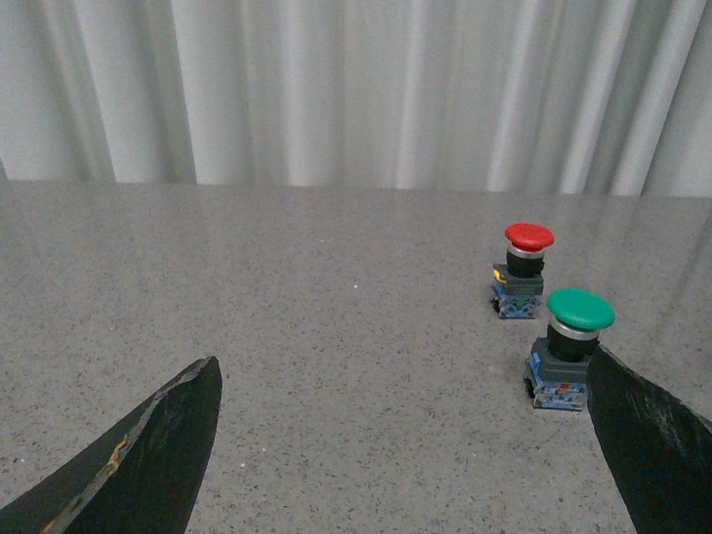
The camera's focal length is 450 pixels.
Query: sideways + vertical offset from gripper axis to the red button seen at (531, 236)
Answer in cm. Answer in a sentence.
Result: Move the gripper 12.8 cm to the right and 7.7 cm down.
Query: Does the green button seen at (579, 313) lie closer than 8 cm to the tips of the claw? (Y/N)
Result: N
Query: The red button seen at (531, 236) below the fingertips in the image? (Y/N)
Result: N.
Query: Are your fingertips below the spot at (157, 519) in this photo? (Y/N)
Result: N.
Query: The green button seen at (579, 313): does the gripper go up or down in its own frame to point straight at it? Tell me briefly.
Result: You'd move down.
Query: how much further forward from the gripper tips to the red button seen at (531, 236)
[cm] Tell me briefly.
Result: That'd be 23.4 cm.
